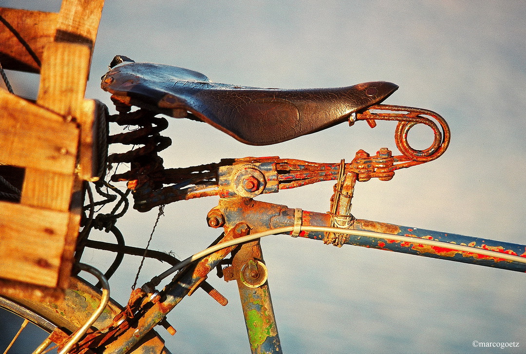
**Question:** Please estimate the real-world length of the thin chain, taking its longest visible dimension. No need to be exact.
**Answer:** 9 cm

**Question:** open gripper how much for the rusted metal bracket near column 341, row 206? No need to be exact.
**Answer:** 2 cm

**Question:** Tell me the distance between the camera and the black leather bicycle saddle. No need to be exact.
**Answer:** 83 cm

